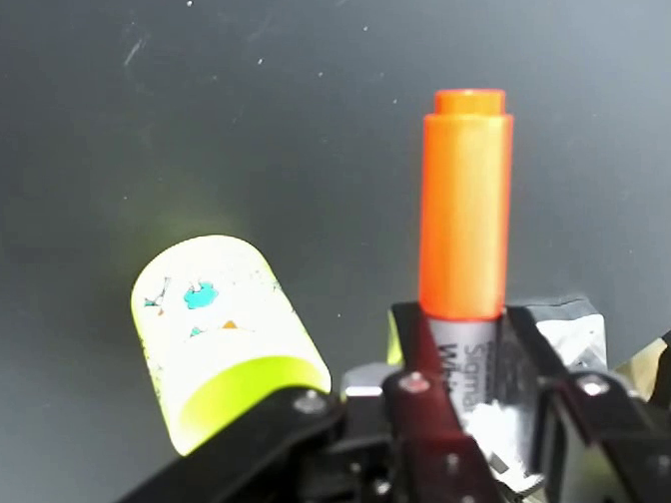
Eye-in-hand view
[request] the spot at pixel (x=212, y=237) or the spot at pixel (x=658, y=298) nearer to camera
[reply] spot at pixel (x=212, y=237)
[request] From the camera, how far is the marker at (x=465, y=222) in inches? Number only.
[reply] 6.2
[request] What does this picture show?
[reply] A black gripper holds an orange-capped marker over a dark surface, with a decorated yellow-green cup lying nearby.
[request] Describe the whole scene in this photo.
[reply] A black gripper at the bottom of the view holds a marker with an orange cap above a dark, speckled surface. To the left, a yellow-green cup with small colourful drawings lies on its side. Some shiny, crumpled-looking material is partly visible behind the gripper at the lower right.
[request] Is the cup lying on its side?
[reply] Yes, it is.
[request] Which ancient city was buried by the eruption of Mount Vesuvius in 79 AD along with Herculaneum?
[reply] Pompeii
